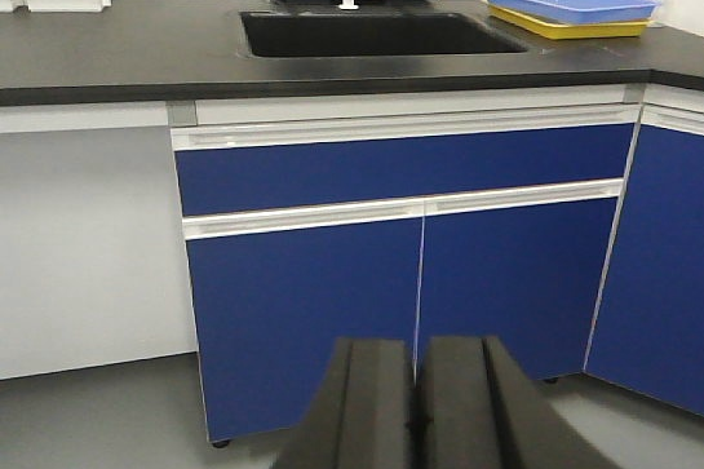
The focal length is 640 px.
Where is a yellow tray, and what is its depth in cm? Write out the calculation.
Pixel: (610, 29)
Endpoints: (503, 20), (640, 33)
Size in the image = √((640 - 503)² + (33 - 20)²) = 138 px
Physical size ≈ 28.9 cm
Depth = focal length · physical size / size in the image = 640 · 28.9 / 138 = 134.0 cm
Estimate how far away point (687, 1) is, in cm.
139.4
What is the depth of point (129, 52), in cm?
101.5
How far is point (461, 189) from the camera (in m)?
1.114
